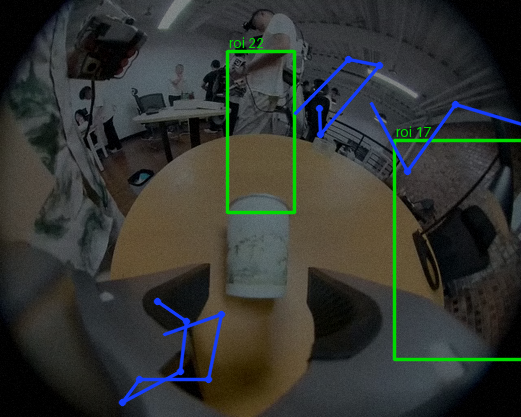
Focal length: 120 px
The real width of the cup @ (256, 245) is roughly 5.9 cm.
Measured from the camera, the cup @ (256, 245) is 10.1 cm away.
